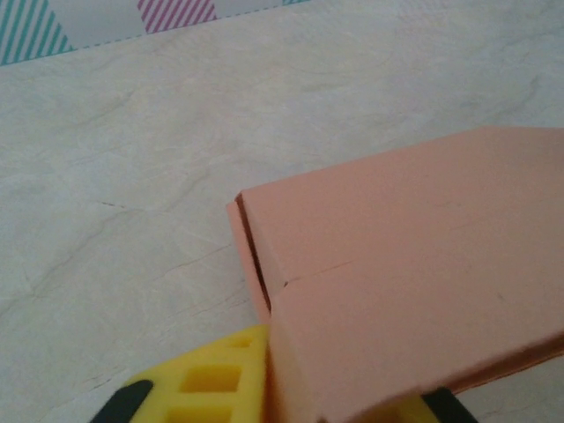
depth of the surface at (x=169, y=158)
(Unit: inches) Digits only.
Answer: 10.0
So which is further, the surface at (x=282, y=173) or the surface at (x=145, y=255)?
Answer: surface at (x=282, y=173)
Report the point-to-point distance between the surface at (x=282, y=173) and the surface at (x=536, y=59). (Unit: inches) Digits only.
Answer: 10.1
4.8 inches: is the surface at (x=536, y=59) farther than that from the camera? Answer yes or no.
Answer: yes
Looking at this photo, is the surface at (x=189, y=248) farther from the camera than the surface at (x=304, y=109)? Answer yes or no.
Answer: no
